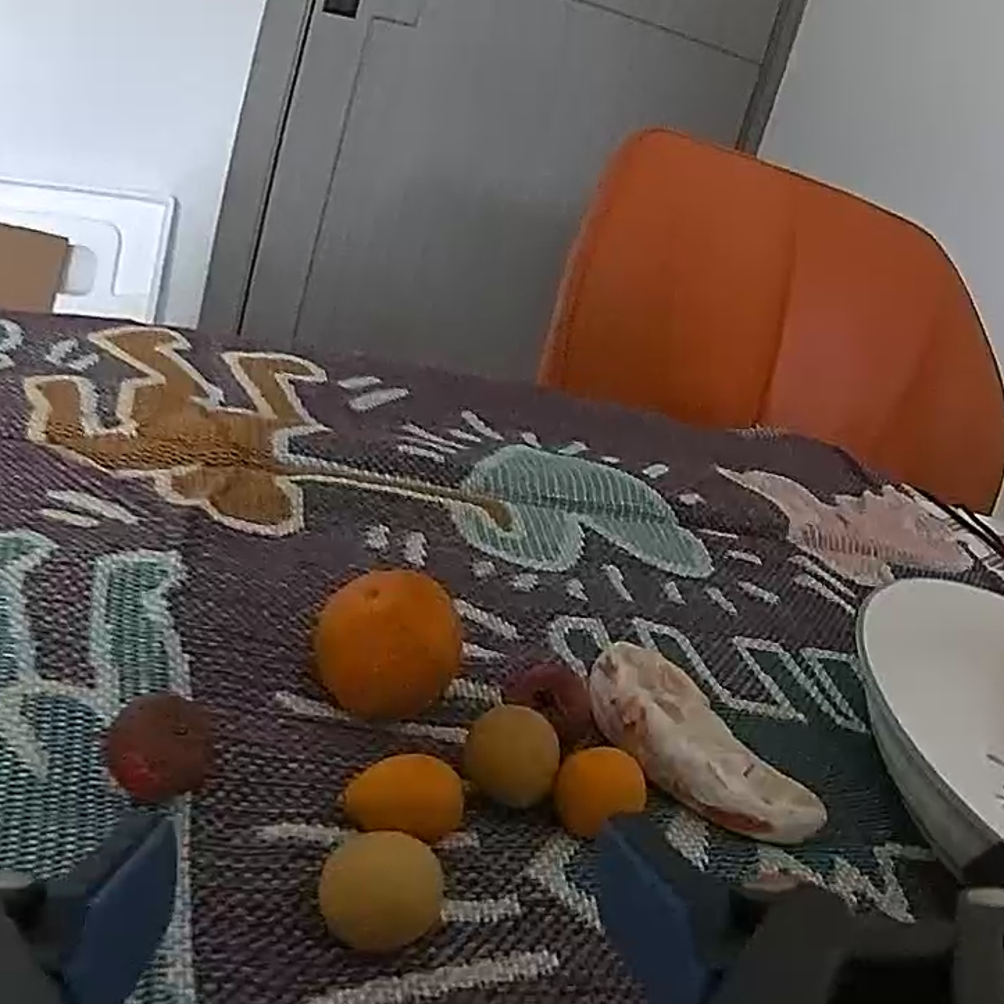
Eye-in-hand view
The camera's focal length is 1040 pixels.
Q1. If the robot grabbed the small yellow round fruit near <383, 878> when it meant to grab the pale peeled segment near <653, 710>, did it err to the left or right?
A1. Left

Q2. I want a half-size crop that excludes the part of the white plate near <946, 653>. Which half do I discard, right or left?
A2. Right

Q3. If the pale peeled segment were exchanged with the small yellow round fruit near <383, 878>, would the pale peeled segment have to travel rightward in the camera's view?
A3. No

